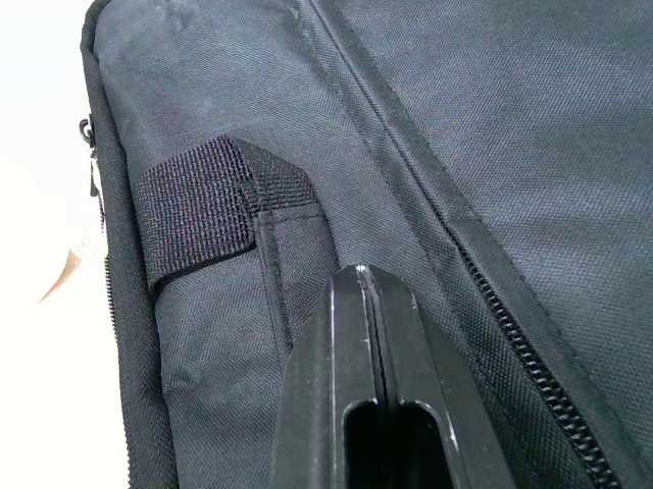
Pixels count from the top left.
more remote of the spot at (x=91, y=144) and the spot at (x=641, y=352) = the spot at (x=91, y=144)
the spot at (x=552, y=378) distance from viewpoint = 7.6cm
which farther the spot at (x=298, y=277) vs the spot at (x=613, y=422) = the spot at (x=298, y=277)
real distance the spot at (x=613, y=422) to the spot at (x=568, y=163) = 5.7cm
